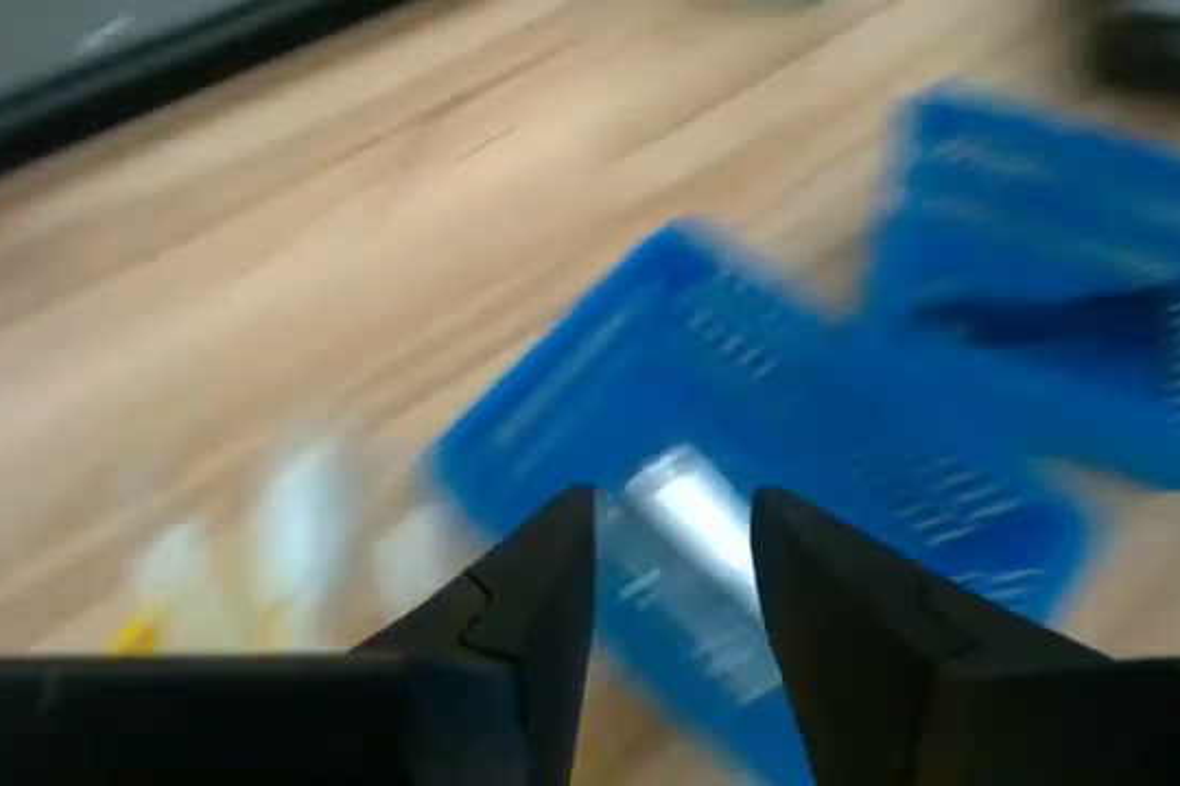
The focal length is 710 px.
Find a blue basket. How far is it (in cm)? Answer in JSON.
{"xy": [1060, 232], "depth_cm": 28.5}
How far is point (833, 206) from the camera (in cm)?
30.6
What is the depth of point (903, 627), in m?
0.063
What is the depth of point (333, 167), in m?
0.295
